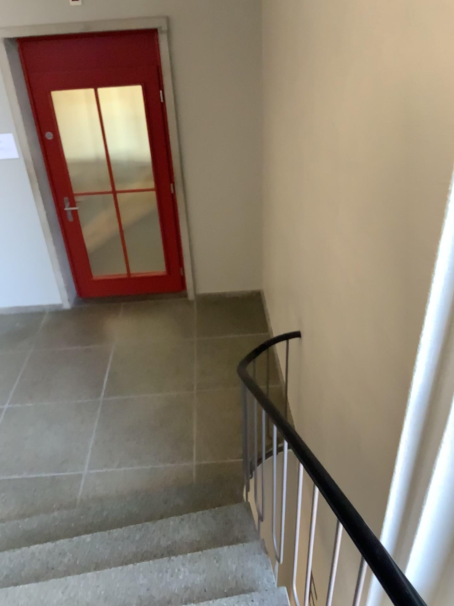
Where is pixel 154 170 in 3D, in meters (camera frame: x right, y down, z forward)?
(-0.65, -1.13, 4.55)

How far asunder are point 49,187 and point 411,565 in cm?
401

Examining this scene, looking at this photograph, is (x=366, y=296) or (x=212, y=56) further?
(x=212, y=56)

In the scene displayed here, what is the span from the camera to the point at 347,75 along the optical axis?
1691 mm

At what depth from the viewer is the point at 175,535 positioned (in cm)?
263

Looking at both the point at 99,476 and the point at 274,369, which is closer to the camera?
the point at 274,369

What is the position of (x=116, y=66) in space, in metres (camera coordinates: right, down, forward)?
(-0.87, -1.83, 4.03)

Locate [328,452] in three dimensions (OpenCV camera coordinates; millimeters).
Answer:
(490, 743, 2424)

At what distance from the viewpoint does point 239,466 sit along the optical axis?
3.24 m

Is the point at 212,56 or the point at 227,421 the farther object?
the point at 212,56

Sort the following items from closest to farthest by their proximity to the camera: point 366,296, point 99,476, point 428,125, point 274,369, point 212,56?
point 428,125, point 366,296, point 274,369, point 99,476, point 212,56

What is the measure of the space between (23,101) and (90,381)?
7.57ft

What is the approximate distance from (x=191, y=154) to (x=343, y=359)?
278cm

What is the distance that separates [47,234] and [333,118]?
3.35 meters

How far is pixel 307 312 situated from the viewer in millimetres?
2756

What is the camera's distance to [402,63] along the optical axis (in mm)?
1229

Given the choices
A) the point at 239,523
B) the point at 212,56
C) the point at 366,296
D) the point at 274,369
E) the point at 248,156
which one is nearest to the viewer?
the point at 366,296

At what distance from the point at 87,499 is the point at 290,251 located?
1.98m

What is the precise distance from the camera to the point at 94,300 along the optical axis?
4977 millimetres

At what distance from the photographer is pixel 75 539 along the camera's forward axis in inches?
107

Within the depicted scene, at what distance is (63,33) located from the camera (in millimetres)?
3809

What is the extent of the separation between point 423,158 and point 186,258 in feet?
12.3

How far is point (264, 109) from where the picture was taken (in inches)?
150
